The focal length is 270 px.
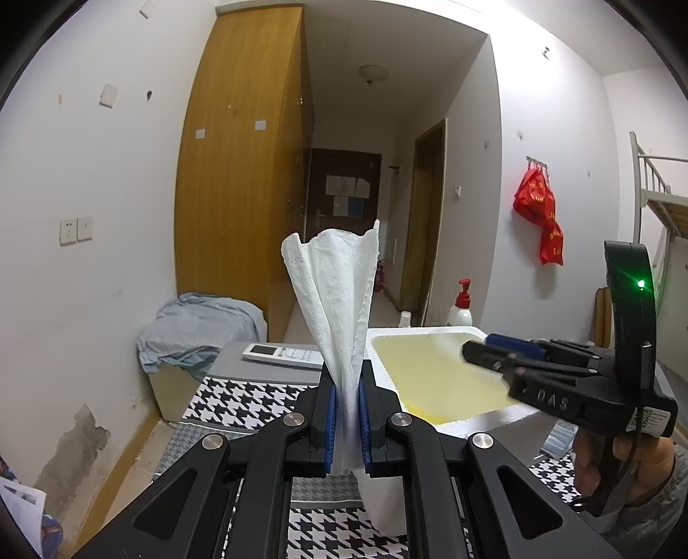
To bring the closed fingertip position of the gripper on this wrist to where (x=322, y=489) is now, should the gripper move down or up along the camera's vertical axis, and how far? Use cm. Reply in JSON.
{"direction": "down", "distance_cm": 18.1}

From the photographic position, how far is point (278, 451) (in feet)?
0.20

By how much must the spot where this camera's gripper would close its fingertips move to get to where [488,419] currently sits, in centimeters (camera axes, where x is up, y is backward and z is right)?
(-4.9, -2.1, 9.9)

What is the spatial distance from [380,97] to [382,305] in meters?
2.60

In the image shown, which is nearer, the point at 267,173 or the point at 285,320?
the point at 267,173

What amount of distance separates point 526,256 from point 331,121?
10.989ft

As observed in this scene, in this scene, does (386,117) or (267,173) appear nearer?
(267,173)

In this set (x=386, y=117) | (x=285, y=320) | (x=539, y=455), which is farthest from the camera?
(x=386, y=117)

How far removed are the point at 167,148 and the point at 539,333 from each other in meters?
2.64

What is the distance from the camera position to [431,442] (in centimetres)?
6.6

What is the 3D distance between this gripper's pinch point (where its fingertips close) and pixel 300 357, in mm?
393

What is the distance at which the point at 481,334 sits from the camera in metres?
0.30

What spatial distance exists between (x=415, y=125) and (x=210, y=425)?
3.32 m

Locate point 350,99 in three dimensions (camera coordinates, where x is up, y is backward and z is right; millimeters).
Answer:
(2469, -2582, 58)

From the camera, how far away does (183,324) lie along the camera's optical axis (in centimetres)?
110.0

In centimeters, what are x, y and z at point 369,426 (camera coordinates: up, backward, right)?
(-4.0, -7.7, 0.7)

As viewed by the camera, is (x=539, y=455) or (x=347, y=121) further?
(x=347, y=121)

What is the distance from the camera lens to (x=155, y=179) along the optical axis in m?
0.96

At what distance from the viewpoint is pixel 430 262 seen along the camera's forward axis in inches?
94.11

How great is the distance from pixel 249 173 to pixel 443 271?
5.160 feet

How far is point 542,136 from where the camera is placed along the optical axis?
44.31 inches

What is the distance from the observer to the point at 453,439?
0.07m

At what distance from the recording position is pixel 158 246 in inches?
43.53

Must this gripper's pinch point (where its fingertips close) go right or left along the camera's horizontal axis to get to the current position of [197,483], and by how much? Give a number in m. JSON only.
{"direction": "left", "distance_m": 0.037}

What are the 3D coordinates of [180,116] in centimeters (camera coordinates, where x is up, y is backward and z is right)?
(102.8, -99.8, -92.7)

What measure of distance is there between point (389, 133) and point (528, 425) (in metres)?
4.20

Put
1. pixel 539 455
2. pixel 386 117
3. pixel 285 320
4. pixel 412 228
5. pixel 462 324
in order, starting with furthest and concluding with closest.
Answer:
pixel 386 117 > pixel 412 228 > pixel 285 320 > pixel 462 324 > pixel 539 455
